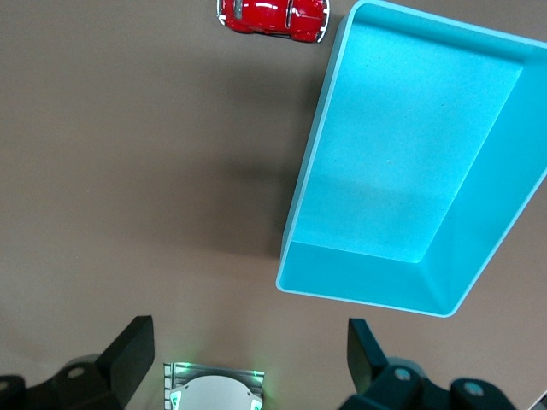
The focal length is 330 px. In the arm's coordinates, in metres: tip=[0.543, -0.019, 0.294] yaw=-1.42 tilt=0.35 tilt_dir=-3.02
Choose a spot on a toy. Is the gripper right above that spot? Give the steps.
Toy: pixel (301, 20)
Going straight down, the gripper lands at: (266, 149)
Gap right in the picture ≈ 0.040 m
Gap up in the picture ≈ 0.145 m
Picture right, in the arm's axes = (cos(yaw), sin(yaw)) = (cos(-1.42), sin(-1.42)) = (0.150, -0.989)
Picture up, in the arm's axes = (-sin(yaw), cos(yaw)) = (0.989, 0.150)
Move = gap right × picture right + gap up × picture up = 0.040 × (0.150, -0.989) + 0.145 × (0.989, 0.150) = (0.149, -0.018) m
New position = tip + move = (0.543, -0.019) + (0.149, -0.018) = (0.692, -0.037) m
Distance to move = √(0.149² + (-0.018)²) = 0.150 m
Lined up (within 0.02 m)? 0.150 ≥ 0.02, so no
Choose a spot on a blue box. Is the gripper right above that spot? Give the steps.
Blue box: pixel (424, 164)
Going straight down, the gripper lands at: (266, 149)
Gap right in the picture ≈ 0.207 m
Gap up in the picture ≈ -0.022 m
Picture right, in the arm's axes = (cos(yaw), sin(yaw)) = (cos(-1.42), sin(-1.42)) = (0.150, -0.989)
Picture up, in the arm's axes = (-sin(yaw), cos(yaw)) = (0.989, 0.150)
Move = gap right × picture right + gap up × picture up = 0.207 × (0.150, -0.989) + (-0.022) × (0.989, 0.150) = (0.009, -0.208) m
New position = tip + move = (0.543, -0.019) + (0.009, -0.208) = (0.552, -0.227) m
Distance to move = √(0.009² + (-0.208)²) = 0.208 m
Lined up (within 0.02 m)? 0.208 ≥ 0.02, so no
